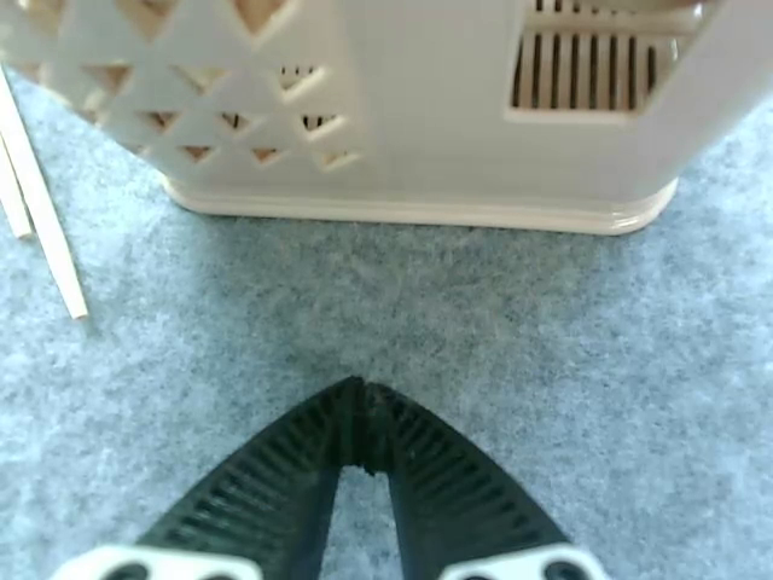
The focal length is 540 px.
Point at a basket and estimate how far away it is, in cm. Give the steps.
Pixel: (399, 120)
Edges: (80, 117), (743, 117)
Size in pixels = 743 - 80 = 663 px
Physical size ≈ 12.4 cm
Depth = focal length · physical size / size in pixels = 540 · 12.4 / 663 = 10.1 cm
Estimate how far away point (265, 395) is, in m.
0.145
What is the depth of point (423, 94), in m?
0.090
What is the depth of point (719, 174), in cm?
14.6
